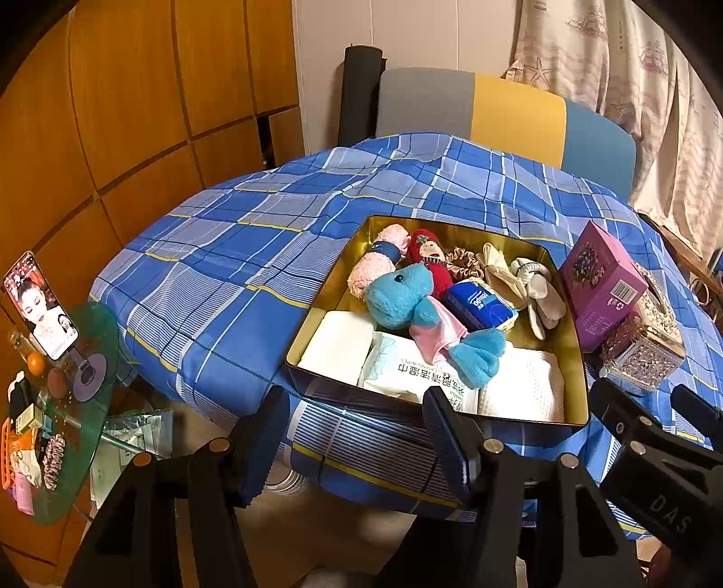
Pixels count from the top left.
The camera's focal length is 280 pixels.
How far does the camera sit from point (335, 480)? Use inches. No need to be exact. 9 inches
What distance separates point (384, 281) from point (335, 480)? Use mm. 197 millimeters
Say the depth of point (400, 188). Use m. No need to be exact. 0.57 meters
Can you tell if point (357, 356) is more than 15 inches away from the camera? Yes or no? no
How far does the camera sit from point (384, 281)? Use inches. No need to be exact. 10 inches
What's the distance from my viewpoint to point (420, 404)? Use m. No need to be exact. 0.20 meters
